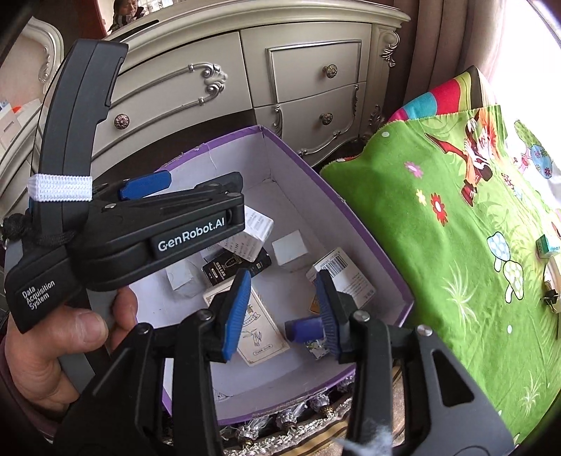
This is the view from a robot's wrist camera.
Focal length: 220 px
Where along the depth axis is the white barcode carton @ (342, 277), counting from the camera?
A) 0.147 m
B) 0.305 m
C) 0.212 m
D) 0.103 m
C)
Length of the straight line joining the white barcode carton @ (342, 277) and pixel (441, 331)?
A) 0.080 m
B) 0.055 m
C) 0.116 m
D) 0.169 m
C)
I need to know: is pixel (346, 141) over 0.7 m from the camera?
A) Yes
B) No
B)
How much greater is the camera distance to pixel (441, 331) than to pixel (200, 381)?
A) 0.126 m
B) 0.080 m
B)
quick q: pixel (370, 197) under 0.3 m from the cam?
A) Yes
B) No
A)
